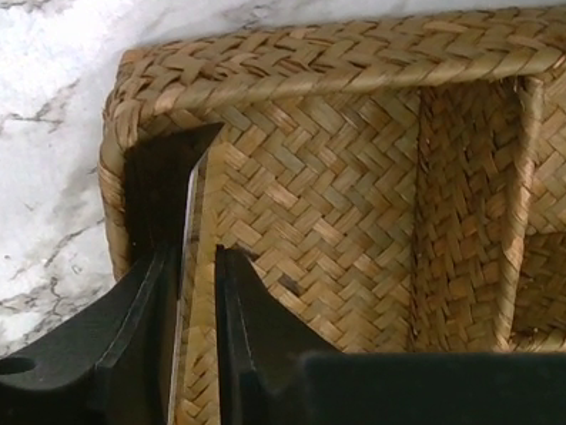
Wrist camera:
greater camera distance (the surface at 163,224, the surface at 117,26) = The surface at 117,26
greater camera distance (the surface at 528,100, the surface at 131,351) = The surface at 528,100
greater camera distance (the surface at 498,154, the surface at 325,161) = The surface at 325,161
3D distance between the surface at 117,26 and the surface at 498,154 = 0.115 m
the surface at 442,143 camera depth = 0.180 m
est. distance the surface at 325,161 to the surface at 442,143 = 0.038 m
